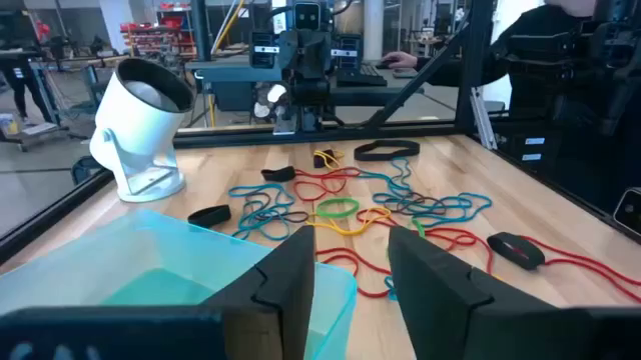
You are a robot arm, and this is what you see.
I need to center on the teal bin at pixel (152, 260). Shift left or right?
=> The teal bin at pixel (152, 260)? left.
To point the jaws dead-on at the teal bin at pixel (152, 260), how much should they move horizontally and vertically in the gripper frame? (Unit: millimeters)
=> The gripper should go 214 millimeters left and 162 millimeters down.
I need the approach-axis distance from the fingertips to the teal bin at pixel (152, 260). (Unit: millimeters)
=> Estimated 231 millimeters.
